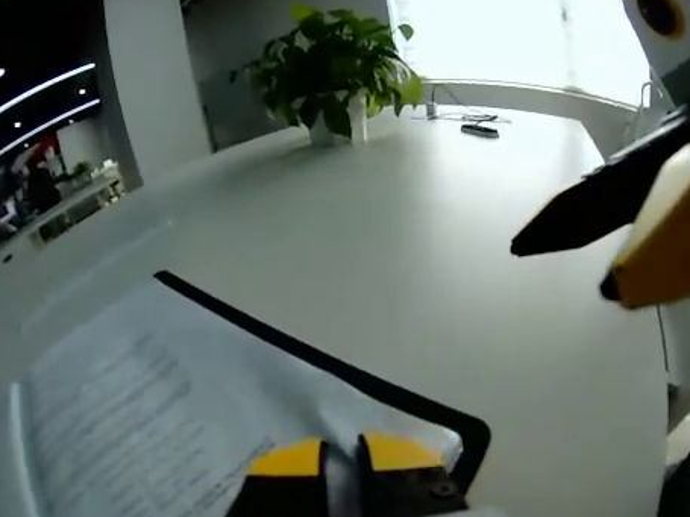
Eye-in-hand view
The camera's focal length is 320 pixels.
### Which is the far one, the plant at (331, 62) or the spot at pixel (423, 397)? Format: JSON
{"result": "plant at (331, 62)"}

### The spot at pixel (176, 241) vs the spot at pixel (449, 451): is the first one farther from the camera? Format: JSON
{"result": true}

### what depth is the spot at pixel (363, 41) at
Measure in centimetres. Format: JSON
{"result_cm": 58.2}

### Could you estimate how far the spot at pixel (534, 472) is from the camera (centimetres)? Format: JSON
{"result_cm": 8.9}

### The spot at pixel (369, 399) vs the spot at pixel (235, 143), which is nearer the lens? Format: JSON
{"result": "spot at pixel (369, 399)"}

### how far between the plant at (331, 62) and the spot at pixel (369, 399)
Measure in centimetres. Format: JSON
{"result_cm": 58.7}

